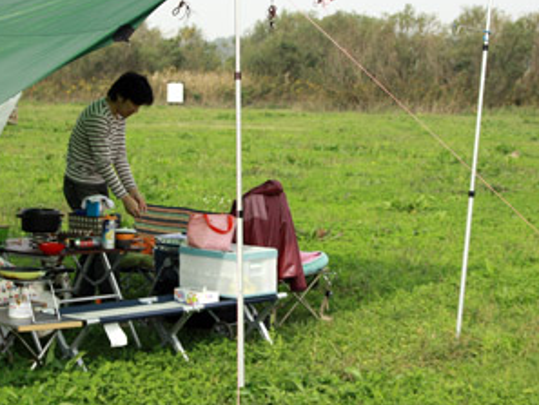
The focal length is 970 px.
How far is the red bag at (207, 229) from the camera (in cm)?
532.8
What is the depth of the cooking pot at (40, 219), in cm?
553.1
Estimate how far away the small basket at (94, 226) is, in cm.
566.4
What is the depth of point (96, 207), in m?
5.648
